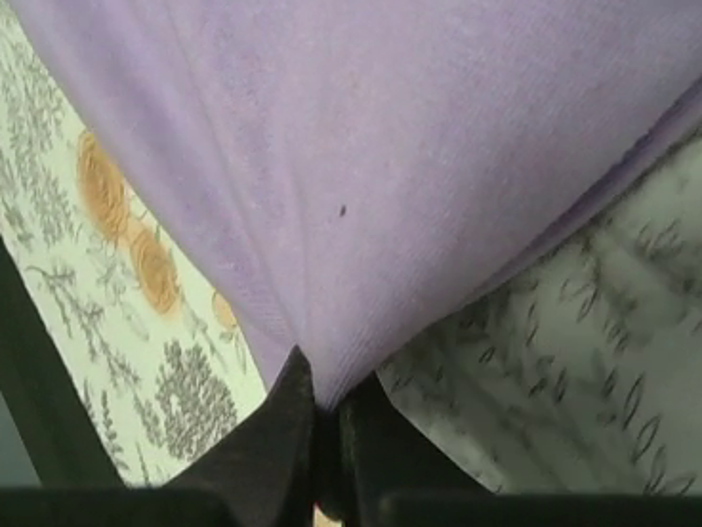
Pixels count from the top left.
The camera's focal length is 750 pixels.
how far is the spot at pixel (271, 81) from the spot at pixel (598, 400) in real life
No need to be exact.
9 centimetres
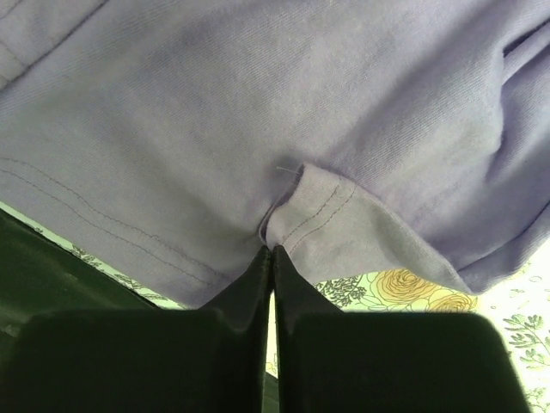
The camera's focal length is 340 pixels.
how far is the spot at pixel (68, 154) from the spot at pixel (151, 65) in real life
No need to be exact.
5 centimetres
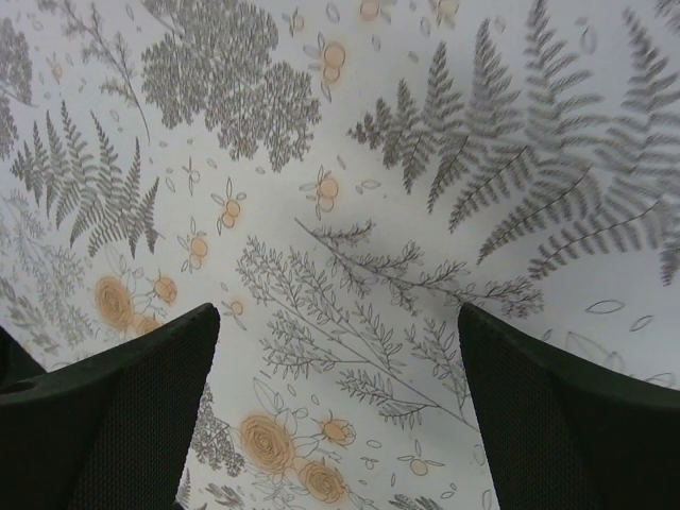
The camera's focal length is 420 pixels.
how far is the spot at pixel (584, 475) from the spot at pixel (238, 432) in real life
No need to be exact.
24 centimetres
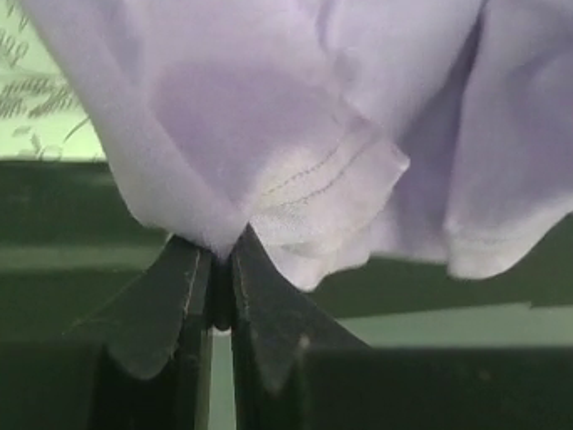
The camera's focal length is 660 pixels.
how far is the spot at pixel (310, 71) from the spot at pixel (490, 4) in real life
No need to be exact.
7 centimetres
